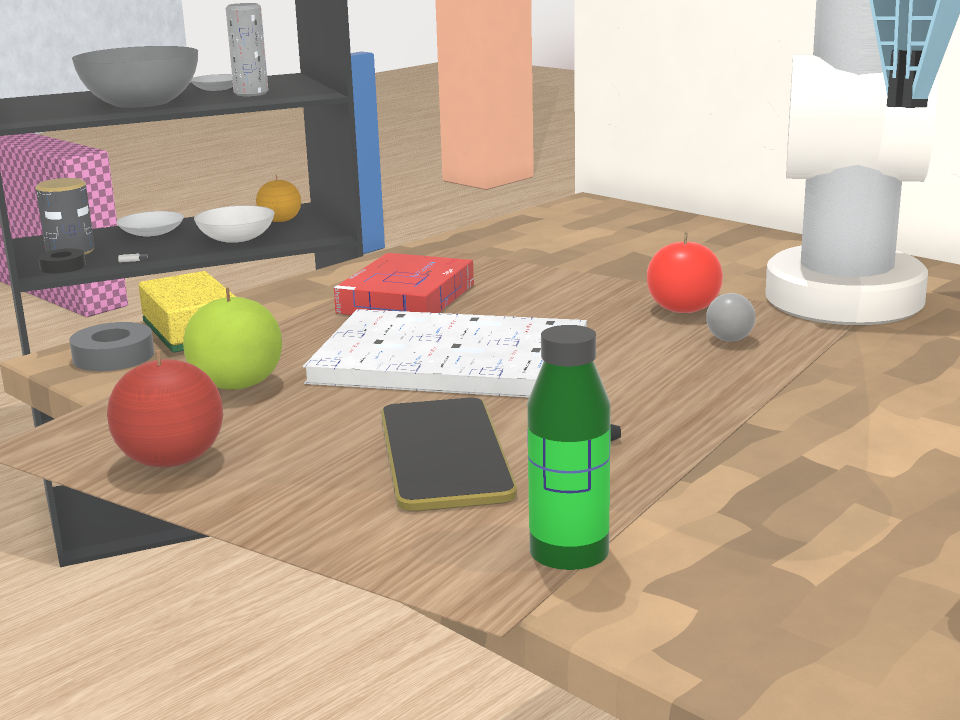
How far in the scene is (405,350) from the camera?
102.1 cm

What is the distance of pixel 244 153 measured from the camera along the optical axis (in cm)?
490.1

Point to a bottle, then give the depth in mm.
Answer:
(568, 453), 701 mm

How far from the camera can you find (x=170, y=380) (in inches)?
32.99

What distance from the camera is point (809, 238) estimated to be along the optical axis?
1.115m

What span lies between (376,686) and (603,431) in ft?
3.552

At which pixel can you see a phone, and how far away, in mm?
[445,455], 853 mm

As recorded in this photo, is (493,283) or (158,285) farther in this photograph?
(493,283)

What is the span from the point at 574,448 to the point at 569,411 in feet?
0.071

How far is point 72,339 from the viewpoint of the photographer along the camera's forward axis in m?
1.057

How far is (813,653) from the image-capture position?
64.6cm

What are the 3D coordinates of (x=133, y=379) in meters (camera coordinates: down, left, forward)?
(0.013, 0.226, 0.841)

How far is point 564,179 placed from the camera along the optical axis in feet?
14.281

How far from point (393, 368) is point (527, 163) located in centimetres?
344.1

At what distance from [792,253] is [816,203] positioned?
0.263ft

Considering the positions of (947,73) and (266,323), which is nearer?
(266,323)

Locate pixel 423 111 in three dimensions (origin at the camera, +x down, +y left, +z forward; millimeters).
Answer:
(-1085, 247, 5625)

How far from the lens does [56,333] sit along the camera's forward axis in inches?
119.54

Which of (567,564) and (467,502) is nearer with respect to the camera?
(567,564)
